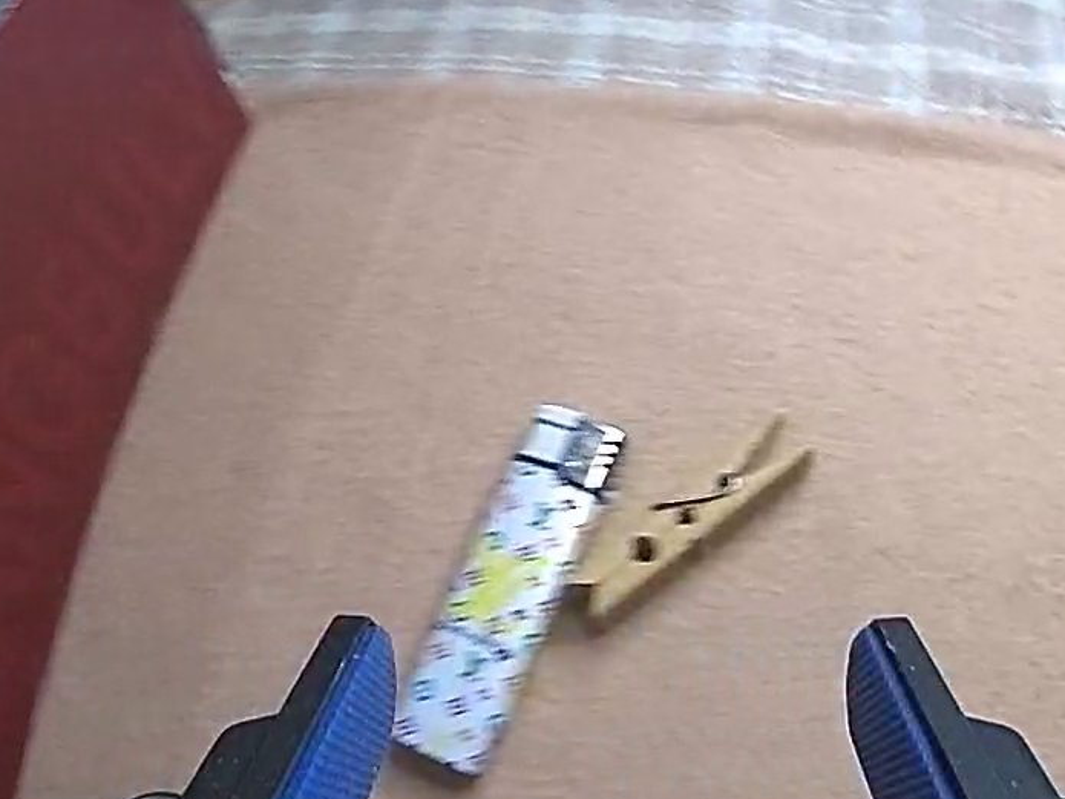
> To push the clothespin away from the lighter, which side of the clothespin does my hand go on, left or right, from the camera's view?
left
> From the camera's view, which side of the clothespin should you push, left or right, to slide it away from the lighter?
left
